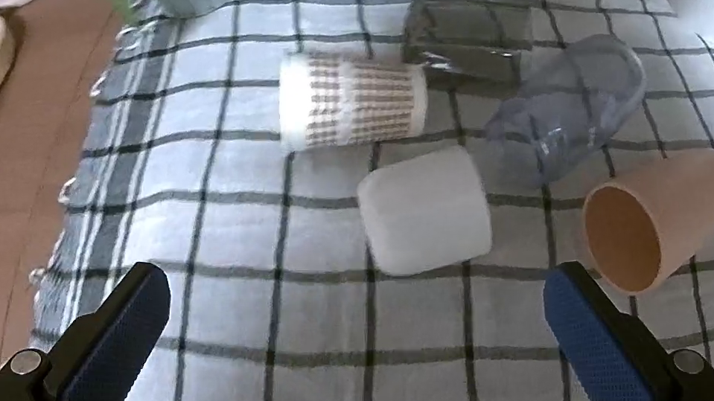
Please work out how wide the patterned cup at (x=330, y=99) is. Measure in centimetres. around 5.7cm
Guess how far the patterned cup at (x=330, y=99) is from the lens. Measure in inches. around 11.4in
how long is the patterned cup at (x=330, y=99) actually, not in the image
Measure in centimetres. around 9.6cm
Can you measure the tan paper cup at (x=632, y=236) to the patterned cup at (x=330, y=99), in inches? around 8.9in
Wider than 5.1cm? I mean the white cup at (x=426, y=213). yes
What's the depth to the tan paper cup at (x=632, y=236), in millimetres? around 268mm
